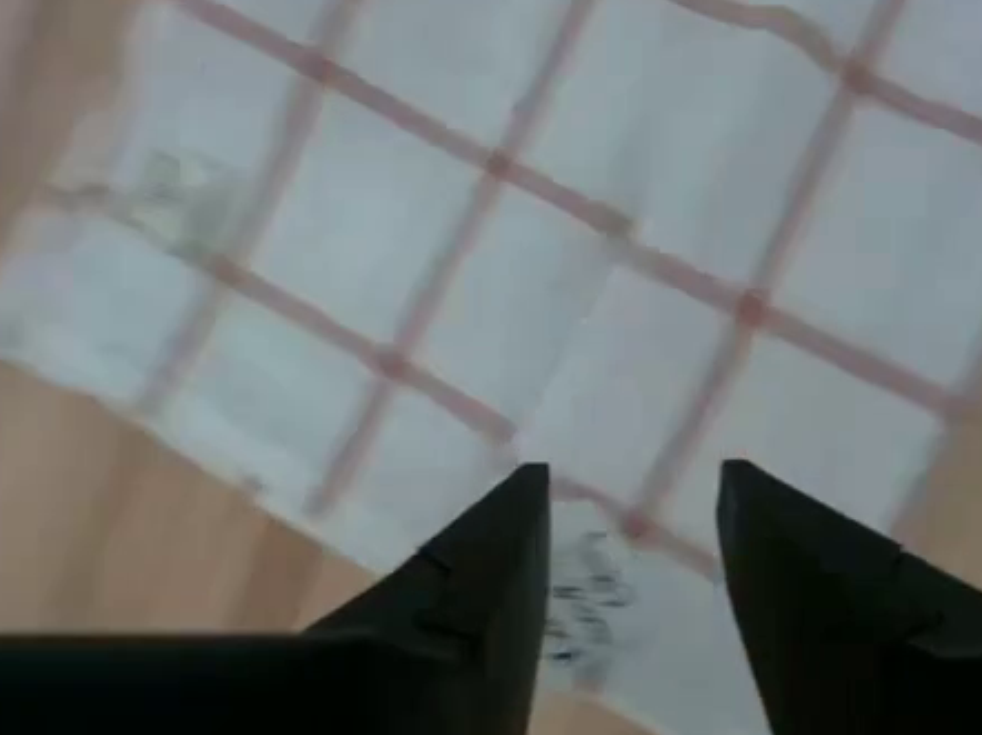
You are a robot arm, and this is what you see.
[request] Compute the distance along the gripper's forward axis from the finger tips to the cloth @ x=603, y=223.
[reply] About 11.1 cm
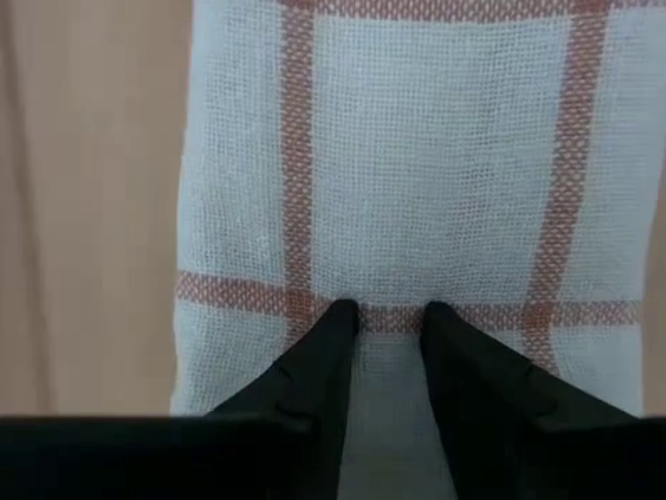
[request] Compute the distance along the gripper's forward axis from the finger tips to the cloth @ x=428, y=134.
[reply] About 0.8 cm
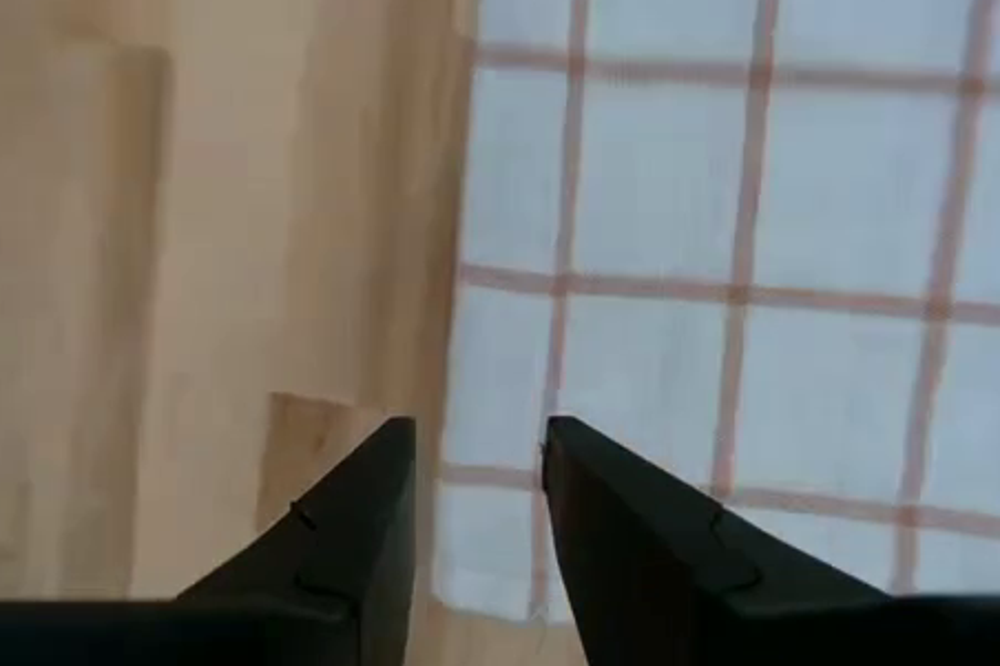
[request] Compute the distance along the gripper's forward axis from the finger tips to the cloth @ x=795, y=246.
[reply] About 11.0 cm
